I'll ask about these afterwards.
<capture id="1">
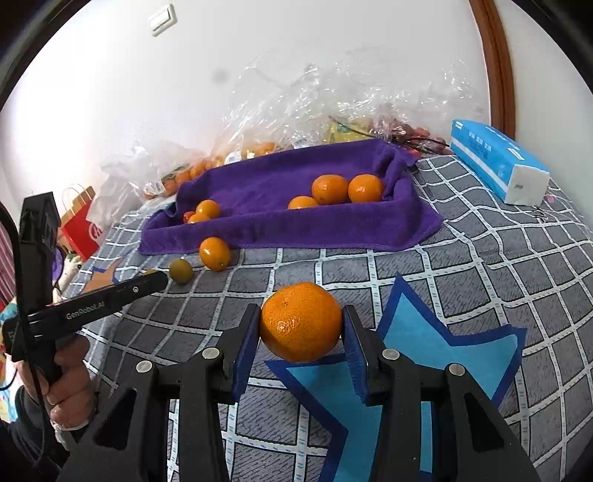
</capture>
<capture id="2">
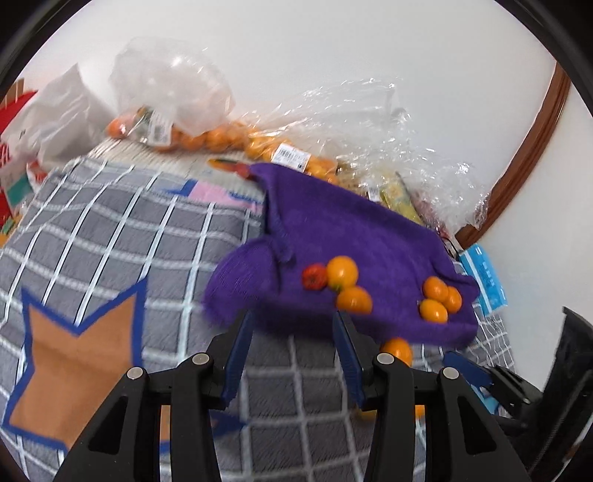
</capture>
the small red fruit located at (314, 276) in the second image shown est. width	2.3 cm
